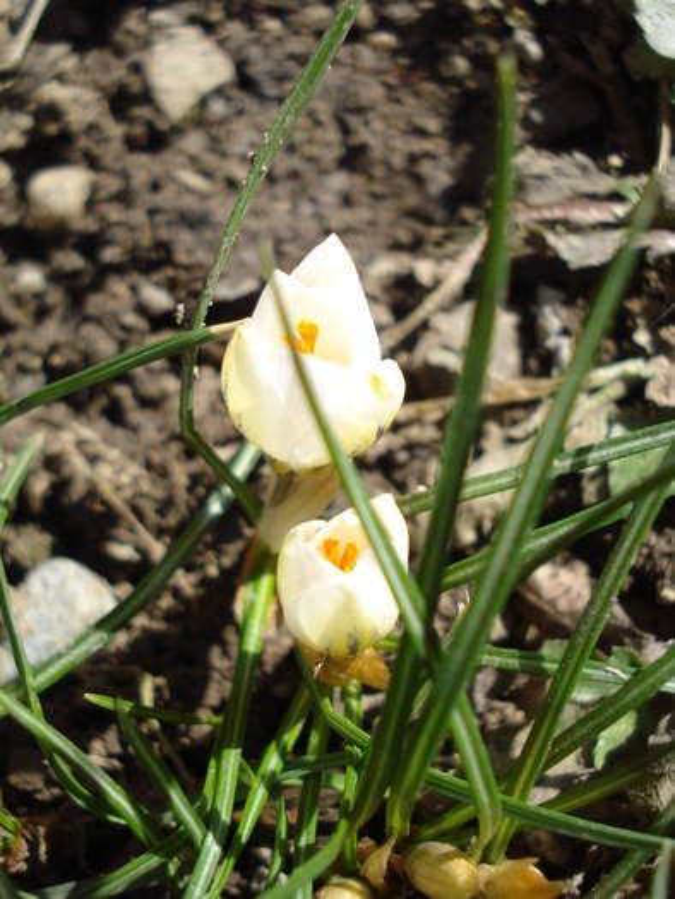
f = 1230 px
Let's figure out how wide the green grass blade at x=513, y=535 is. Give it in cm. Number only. 0.3
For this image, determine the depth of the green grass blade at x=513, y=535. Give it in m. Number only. 0.147
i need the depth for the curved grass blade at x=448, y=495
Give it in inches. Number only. 5.9
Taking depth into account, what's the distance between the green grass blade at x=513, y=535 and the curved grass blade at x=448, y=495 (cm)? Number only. 1.0
